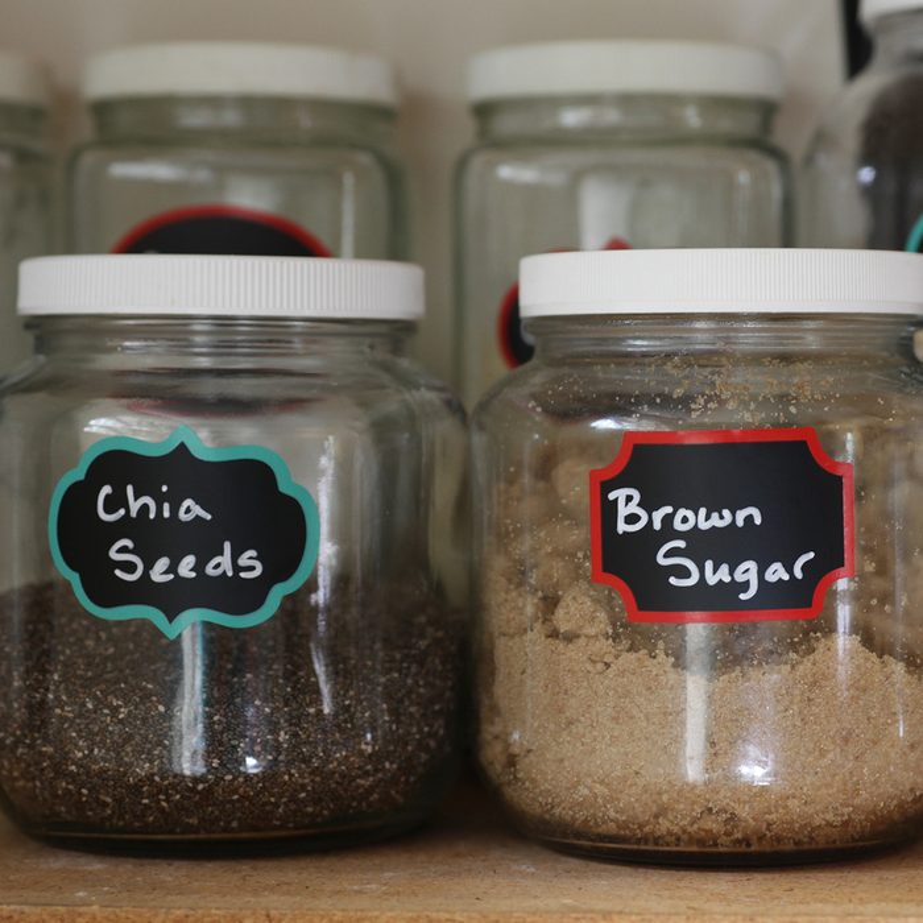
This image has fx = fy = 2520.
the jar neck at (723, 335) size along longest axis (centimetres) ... 11
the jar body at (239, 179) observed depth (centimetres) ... 84
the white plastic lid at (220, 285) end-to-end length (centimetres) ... 11
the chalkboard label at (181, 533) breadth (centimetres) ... 8
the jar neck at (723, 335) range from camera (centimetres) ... 70
